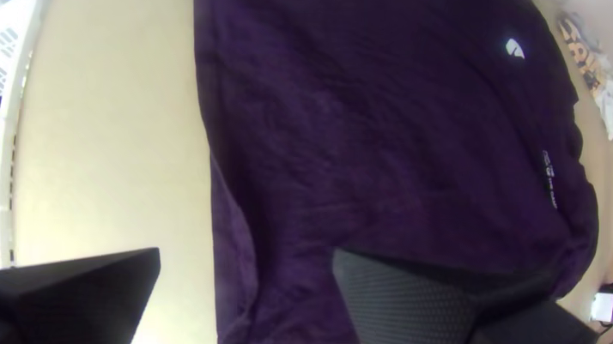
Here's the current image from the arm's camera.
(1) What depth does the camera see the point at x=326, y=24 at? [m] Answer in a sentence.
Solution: It's about 0.286 m away.
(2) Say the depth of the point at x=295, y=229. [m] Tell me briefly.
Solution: About 0.243 m from the camera.
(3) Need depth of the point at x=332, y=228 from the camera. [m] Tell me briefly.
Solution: 0.247 m or so.
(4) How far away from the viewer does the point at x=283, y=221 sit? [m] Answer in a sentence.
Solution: The depth is 0.242 m.
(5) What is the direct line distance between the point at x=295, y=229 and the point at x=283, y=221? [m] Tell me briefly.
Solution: Best guess: 0.012 m.
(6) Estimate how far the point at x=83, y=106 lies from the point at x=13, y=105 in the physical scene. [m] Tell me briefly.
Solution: Straight line: 0.110 m.
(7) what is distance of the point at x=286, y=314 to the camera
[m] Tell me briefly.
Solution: Roughly 0.228 m from the viewpoint.
